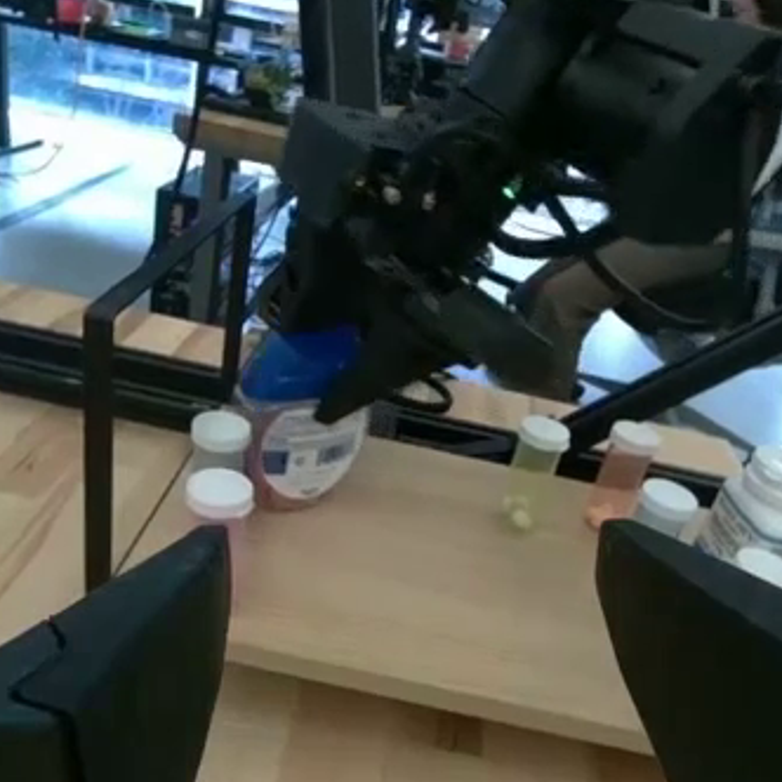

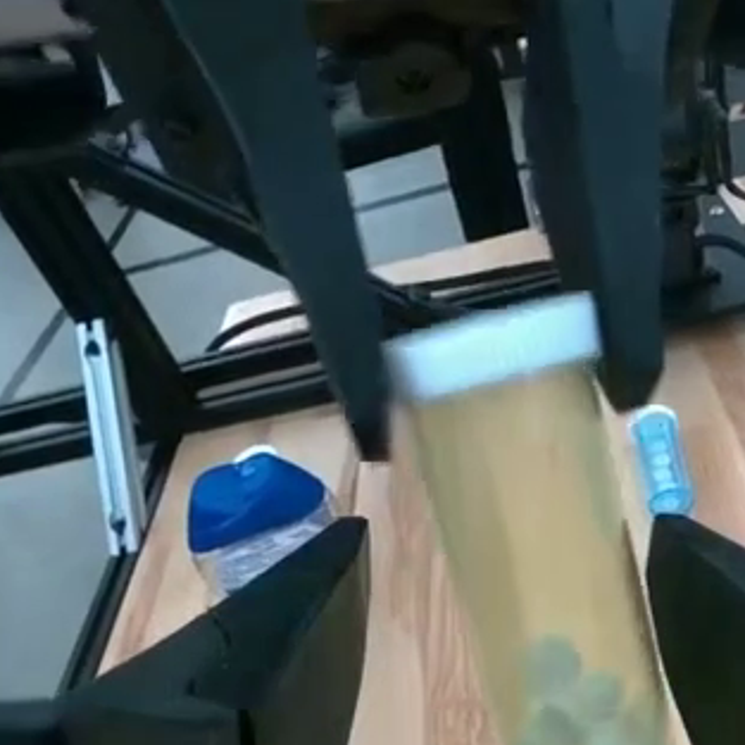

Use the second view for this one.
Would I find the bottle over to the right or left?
left
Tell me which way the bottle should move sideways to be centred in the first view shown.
left
